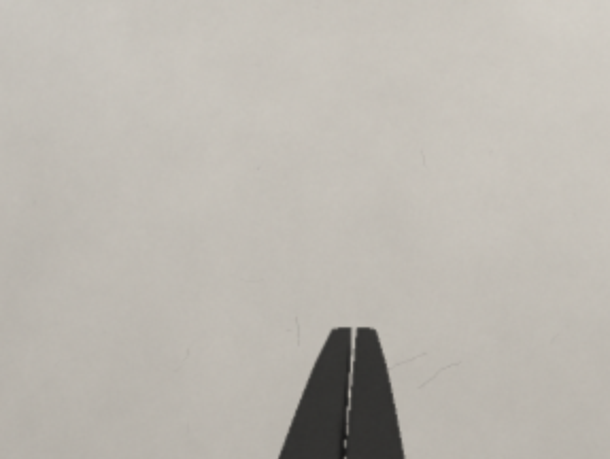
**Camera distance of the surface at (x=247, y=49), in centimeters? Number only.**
29.7

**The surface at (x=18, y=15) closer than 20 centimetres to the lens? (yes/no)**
No.

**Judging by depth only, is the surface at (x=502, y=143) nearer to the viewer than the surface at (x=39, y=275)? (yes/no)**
Yes.

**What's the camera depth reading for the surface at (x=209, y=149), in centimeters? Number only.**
30.1

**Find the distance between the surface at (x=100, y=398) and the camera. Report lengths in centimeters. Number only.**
31.2

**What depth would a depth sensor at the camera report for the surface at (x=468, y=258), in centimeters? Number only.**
25.6

